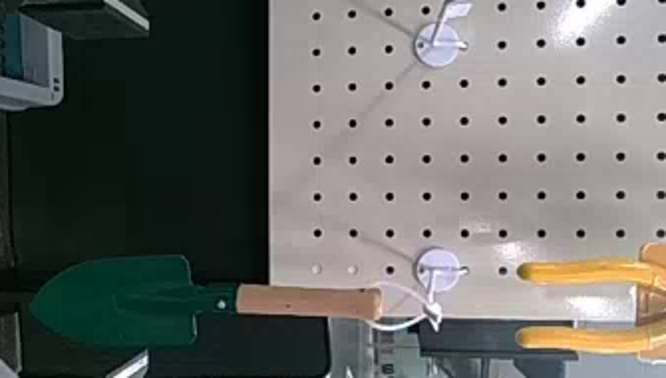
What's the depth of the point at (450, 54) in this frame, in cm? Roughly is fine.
33cm
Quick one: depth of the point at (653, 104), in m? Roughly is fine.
0.30m
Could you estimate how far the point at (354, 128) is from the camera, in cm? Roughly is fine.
34cm
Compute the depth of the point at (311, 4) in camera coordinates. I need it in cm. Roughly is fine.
35cm
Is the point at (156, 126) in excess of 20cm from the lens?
yes
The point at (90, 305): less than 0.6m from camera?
yes
